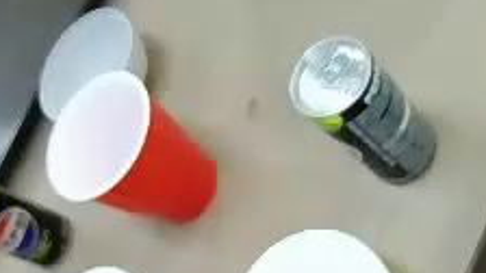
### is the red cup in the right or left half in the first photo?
Left.

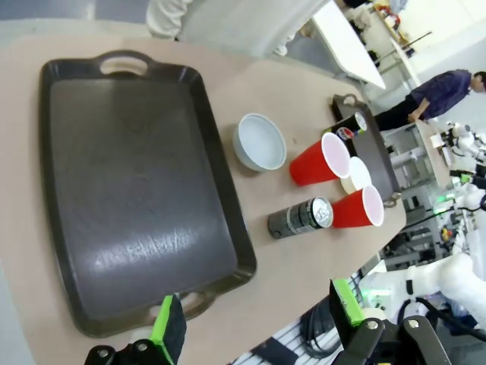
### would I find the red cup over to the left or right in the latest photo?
Right.

